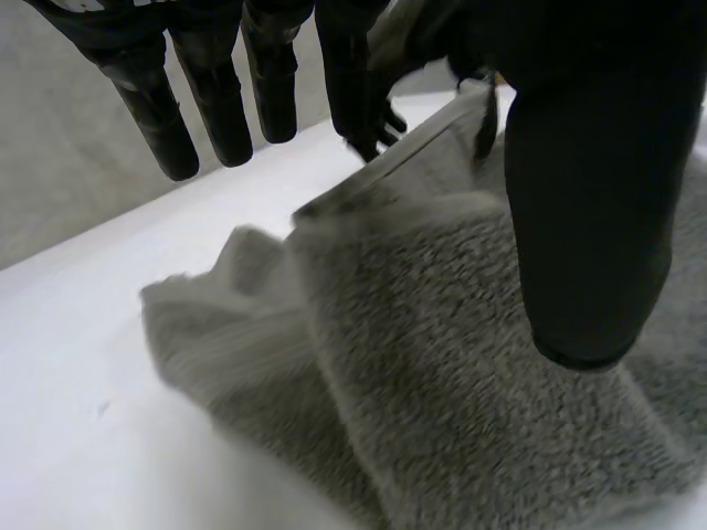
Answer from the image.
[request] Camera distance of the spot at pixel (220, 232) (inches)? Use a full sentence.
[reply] Measured from the camera, the spot at pixel (220, 232) is 22.5 inches away.
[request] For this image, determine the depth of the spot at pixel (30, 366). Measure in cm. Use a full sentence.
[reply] Measured from the camera, the spot at pixel (30, 366) is 39.9 centimetres away.
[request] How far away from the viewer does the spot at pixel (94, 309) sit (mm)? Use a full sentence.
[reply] In camera coordinates, the spot at pixel (94, 309) has a depth of 467 millimetres.
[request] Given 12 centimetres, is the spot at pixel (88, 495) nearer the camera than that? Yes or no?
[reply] no
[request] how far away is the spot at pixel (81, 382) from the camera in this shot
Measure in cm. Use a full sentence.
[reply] The camera sees the spot at pixel (81, 382) at a depth of 36.5 centimetres.
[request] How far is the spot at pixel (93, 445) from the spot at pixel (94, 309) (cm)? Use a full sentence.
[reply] A straight line from the spot at pixel (93, 445) to the spot at pixel (94, 309) would be 20.7 centimetres long.
